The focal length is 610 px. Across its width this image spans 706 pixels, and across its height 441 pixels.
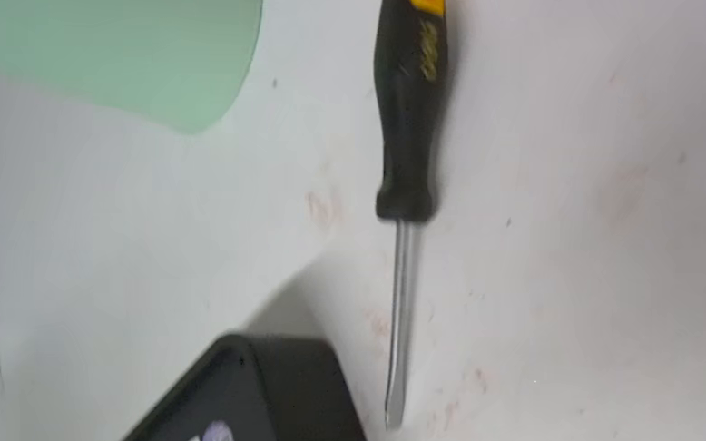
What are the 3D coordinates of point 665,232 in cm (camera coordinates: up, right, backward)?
(-0.2, 9.4, -16.9)

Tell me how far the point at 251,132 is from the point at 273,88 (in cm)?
2.3

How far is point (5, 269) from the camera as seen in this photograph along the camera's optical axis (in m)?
0.549

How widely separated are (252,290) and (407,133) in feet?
0.402

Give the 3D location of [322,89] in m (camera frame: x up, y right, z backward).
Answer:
(0.052, -0.009, -0.297)

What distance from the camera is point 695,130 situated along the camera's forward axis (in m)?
0.168

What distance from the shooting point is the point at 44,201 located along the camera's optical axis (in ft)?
1.671

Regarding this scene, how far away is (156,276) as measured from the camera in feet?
1.249

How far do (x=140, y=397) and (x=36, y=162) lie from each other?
222 mm

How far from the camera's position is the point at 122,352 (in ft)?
1.307

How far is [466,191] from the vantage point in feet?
0.745

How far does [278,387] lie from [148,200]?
19.2 centimetres

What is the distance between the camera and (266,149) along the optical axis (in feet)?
1.055

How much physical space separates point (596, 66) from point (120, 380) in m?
0.323

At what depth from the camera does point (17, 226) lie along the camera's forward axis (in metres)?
0.540

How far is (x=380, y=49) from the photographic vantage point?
23.9 centimetres

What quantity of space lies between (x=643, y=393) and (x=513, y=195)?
79mm

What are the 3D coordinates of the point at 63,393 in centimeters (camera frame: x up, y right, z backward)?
(-11.1, -18.3, -45.0)
